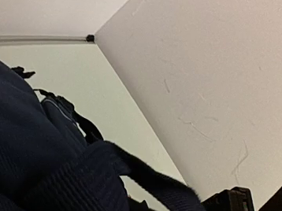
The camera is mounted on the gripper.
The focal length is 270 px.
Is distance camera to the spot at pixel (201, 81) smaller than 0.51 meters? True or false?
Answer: False
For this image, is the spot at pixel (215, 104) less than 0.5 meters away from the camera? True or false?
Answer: False
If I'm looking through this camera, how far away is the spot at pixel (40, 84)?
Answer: 0.604 meters
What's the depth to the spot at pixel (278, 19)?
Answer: 0.665 meters
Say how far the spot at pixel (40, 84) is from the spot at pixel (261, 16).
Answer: 0.621 meters
